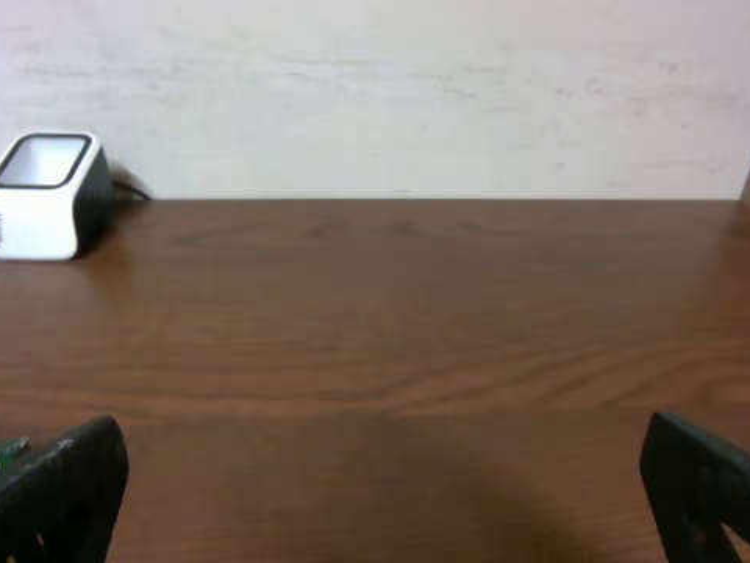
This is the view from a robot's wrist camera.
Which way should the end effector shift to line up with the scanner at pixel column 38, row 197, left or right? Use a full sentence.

Relative to the gripper, the scanner at pixel column 38, row 197 is on the left.

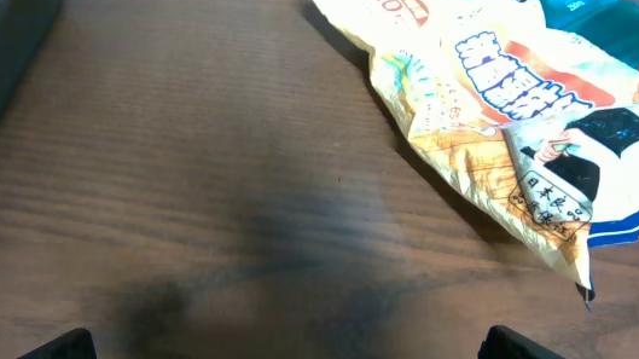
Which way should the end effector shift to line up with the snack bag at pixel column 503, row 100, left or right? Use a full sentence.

Relative to the gripper, the snack bag at pixel column 503, row 100 is on the right.

